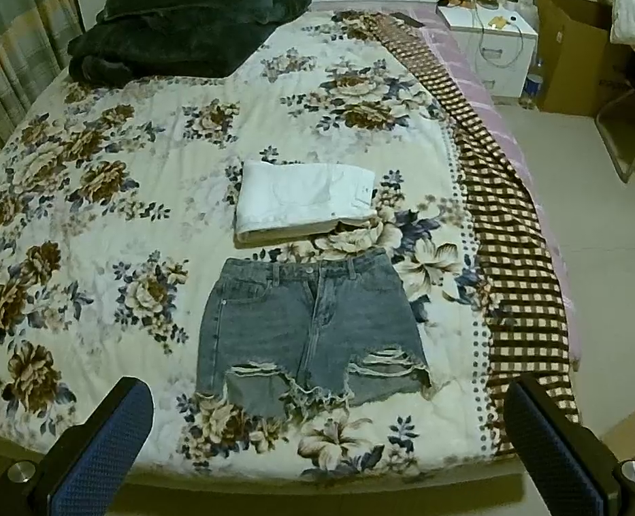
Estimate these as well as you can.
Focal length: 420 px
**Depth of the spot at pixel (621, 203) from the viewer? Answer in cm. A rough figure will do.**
Close to 167 centimetres.

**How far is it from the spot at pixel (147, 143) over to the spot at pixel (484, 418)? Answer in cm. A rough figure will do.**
~121 centimetres

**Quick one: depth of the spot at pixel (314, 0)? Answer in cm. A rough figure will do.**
Maybe 185 centimetres.

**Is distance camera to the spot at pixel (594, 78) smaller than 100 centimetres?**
No.

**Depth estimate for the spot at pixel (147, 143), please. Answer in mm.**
About 1227 millimetres from the camera.

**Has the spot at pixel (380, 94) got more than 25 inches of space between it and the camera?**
Yes.

